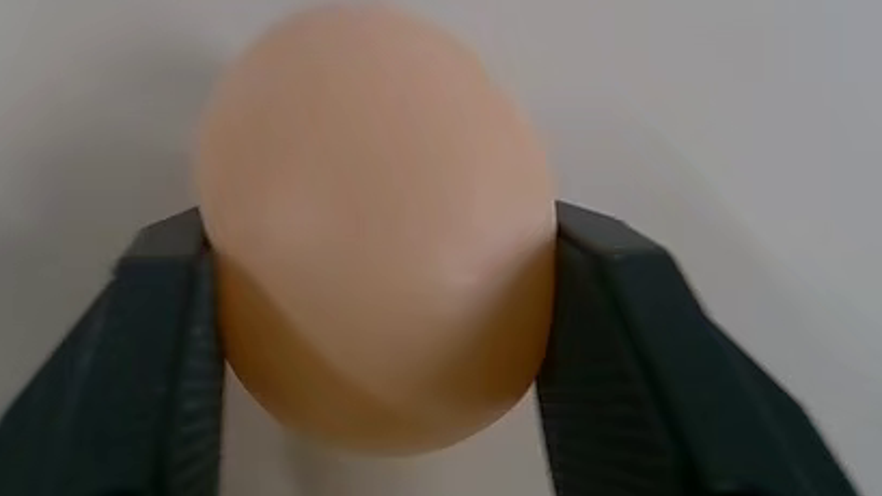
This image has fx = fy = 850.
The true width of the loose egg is 3.4 centimeters.
